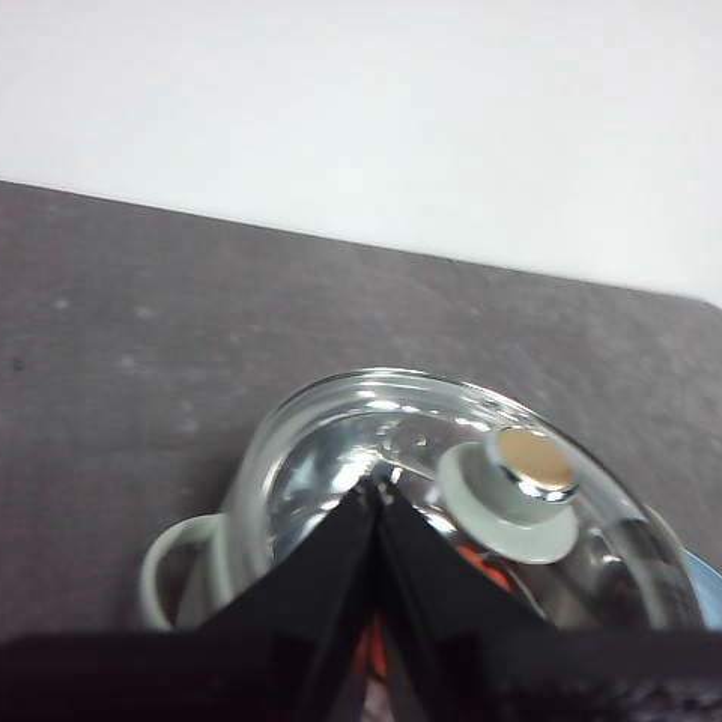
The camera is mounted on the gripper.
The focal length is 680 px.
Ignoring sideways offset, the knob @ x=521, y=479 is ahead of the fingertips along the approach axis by 13.6 centimeters.
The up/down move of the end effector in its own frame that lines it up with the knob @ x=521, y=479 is 7.5 centimeters down.
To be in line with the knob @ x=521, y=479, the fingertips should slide 6.2 centimeters to the right.
